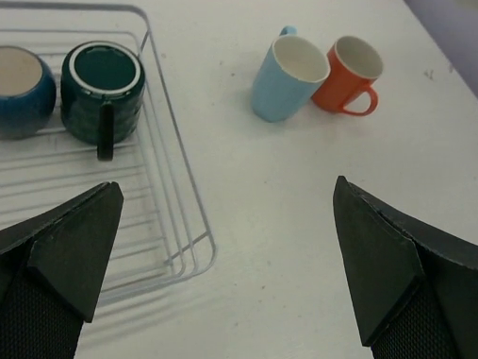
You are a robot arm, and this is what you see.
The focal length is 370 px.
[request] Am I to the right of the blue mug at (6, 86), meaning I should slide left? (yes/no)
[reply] Yes.
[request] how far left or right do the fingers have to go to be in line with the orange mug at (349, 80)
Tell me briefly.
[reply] From here, 6.3 in right.
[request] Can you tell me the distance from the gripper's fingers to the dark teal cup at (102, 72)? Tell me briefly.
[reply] Approximately 10.8 in.
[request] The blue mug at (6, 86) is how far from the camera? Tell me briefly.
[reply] About 13.7 in from the camera.
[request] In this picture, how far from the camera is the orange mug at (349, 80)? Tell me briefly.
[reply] 20.6 in from the camera.
